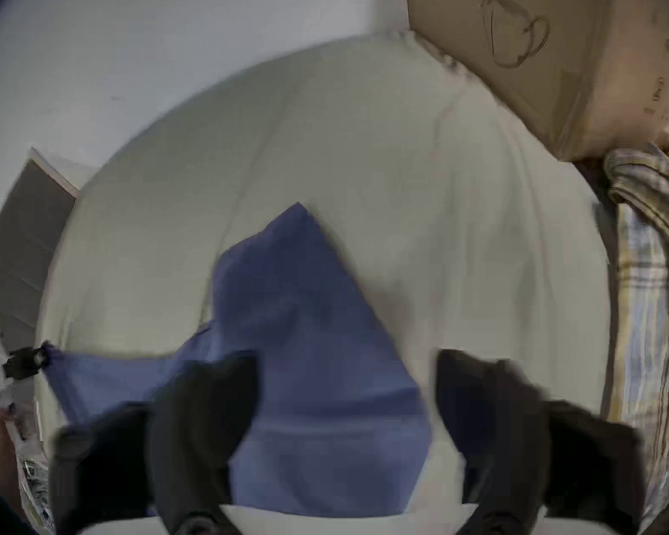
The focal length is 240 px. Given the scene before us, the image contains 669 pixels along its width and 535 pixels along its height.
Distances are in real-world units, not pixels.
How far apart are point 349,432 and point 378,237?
0.153 meters

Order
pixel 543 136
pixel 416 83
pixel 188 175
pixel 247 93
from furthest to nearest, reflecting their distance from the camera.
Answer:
1. pixel 247 93
2. pixel 188 175
3. pixel 416 83
4. pixel 543 136

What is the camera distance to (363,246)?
188 millimetres

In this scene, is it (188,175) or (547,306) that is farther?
(188,175)

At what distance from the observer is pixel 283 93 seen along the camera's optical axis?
338mm

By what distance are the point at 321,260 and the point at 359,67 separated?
0.378 meters

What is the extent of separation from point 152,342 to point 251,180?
21.4cm

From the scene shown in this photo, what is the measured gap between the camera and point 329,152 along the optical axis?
242 millimetres

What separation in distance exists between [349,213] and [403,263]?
0.065 metres

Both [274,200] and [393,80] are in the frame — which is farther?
[393,80]

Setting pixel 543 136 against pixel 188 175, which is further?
pixel 188 175

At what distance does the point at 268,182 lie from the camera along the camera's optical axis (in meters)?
0.246

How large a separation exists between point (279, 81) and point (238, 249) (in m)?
0.382

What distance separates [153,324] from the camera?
0.702 feet

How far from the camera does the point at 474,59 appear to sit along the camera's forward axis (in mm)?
248

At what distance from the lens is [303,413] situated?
162mm

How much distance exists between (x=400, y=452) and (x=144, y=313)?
11.37 inches

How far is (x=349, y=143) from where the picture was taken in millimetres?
241

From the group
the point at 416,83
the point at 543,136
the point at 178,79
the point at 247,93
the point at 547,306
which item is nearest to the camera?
the point at 547,306

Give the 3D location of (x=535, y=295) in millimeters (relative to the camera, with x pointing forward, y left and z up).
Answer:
(137, -148, -24)

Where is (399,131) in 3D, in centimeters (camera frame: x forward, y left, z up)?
(23.1, -7.1, 15.0)

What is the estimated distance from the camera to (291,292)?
0.671 feet

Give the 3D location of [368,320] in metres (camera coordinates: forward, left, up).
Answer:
(0.168, -0.024, -0.038)
